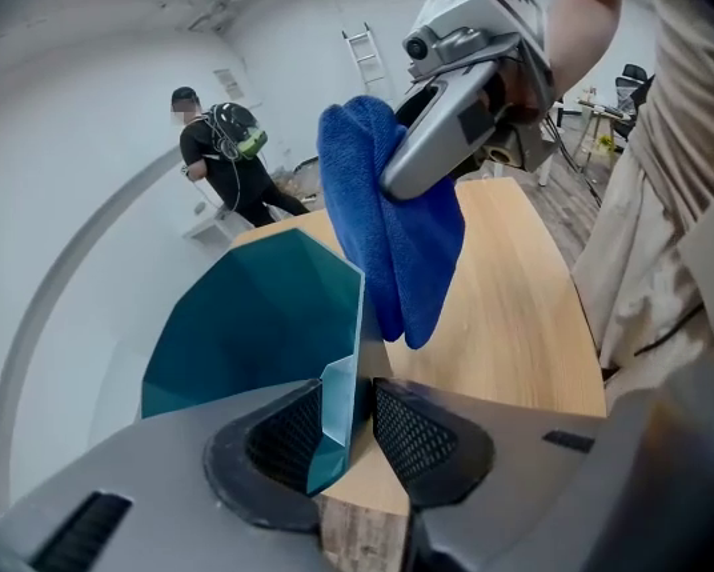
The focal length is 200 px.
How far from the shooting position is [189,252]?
5.520ft

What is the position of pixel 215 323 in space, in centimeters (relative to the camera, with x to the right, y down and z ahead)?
(-16.4, 4.4, 20.1)

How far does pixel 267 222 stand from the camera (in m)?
1.747

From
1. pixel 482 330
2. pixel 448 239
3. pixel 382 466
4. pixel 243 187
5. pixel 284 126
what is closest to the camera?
pixel 448 239

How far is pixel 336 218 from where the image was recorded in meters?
0.140

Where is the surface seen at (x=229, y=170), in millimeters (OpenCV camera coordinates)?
(-976, -901, 1257)

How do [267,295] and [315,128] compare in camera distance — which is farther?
[315,128]

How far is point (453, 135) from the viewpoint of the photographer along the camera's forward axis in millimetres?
89

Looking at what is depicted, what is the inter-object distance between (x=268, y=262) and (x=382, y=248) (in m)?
0.125

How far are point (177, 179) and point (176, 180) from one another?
0.023 m

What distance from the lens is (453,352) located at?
33.9 centimetres

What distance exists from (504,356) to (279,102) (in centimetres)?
450.0

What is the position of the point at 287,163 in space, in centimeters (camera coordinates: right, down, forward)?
(-134.9, -240.7, 343.2)

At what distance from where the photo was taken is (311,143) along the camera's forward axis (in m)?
3.391

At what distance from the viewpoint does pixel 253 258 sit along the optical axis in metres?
0.190

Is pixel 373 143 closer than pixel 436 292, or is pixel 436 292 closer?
pixel 373 143

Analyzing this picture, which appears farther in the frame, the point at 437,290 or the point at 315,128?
the point at 315,128

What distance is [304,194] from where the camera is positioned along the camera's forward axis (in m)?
2.881

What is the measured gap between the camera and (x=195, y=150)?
1007mm

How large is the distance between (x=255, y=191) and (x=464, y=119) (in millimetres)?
1804

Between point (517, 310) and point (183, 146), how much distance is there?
1.952m

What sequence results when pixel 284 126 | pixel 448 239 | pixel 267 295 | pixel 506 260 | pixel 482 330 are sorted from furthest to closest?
pixel 284 126, pixel 506 260, pixel 482 330, pixel 267 295, pixel 448 239

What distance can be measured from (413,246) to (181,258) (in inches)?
91.68
